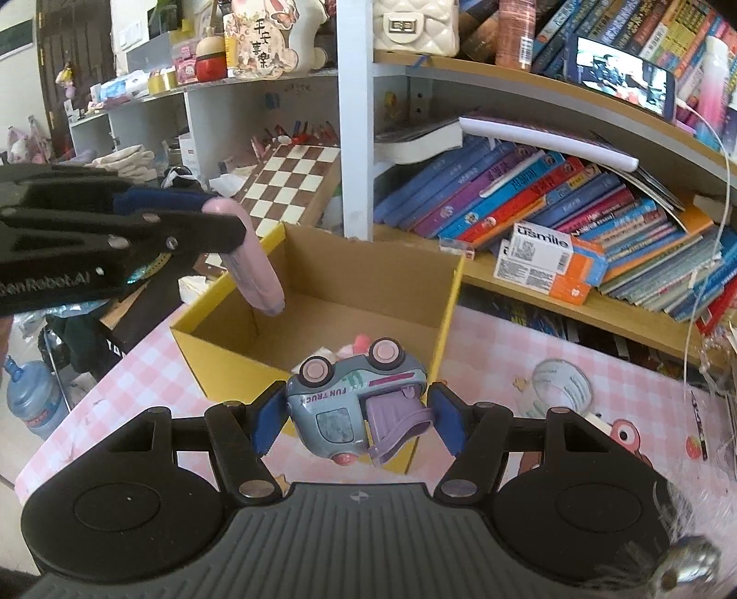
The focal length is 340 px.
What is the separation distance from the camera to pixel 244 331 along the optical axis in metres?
0.412

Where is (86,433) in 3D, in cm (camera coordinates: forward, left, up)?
(31.2, 34.2, -16.1)

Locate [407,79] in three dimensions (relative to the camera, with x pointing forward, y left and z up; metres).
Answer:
(0.556, -0.099, 0.439)

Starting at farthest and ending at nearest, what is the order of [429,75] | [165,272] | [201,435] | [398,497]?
[165,272] > [429,75] > [201,435] > [398,497]

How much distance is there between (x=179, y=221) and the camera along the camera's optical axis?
12.5cm

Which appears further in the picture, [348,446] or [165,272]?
[165,272]

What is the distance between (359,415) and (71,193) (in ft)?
0.544

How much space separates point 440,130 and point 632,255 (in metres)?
0.339

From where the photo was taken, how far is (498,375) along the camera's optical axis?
0.394 metres

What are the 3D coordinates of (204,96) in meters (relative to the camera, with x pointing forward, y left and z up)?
(0.582, 0.325, 0.449)

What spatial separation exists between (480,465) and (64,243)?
12.7 cm

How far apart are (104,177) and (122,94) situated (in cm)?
83.3

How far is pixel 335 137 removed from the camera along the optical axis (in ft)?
2.114

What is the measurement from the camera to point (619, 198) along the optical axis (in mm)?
355

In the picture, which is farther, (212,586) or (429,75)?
(429,75)

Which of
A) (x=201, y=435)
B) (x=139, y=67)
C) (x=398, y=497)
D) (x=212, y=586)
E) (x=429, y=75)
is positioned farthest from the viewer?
(x=139, y=67)

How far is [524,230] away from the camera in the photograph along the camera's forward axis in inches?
16.72

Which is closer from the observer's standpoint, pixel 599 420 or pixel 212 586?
pixel 212 586

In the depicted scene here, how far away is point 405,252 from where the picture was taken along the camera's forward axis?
0.398 metres

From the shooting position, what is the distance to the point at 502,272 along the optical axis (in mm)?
461

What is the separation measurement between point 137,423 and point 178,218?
0.085m

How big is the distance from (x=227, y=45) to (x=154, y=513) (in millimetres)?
656

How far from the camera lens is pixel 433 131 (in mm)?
400
